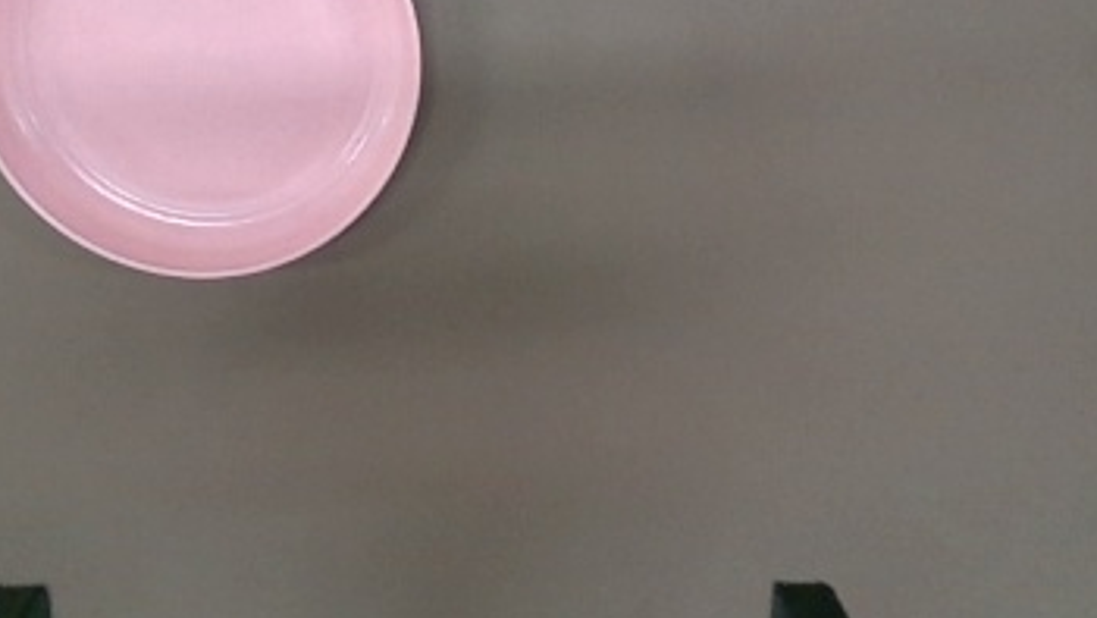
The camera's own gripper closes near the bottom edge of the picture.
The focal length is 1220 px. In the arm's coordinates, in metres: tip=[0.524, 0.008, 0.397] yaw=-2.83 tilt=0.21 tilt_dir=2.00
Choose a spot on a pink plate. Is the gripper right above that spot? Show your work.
Pink plate: pixel (192, 48)
Where the gripper would land: (445, 28)
Gap right in the picture ≈ -0.113 m
Gap up in the picture ≈ -0.006 m
Picture right, in the arm's axes = (cos(yaw), sin(yaw)) = (cos(-2.83), sin(-2.83)) = (-0.952, -0.307)
Picture up, in the arm's axes = (-sin(yaw), cos(yaw)) = (0.307, -0.952)
Move = gap right × picture right + gap up × picture up = -0.113 × (-0.952, -0.307) + (-0.006) × (0.307, -0.952) = (0.106, 0.040) m
Goal = tip + move = (0.524, 0.008) + (0.106, 0.040) = (0.630, 0.048) m
Distance to move = √(0.106² + 0.040²) = 0.113 m
Lined up (within 0.02 m)? 0.113 ≥ 0.02, so no
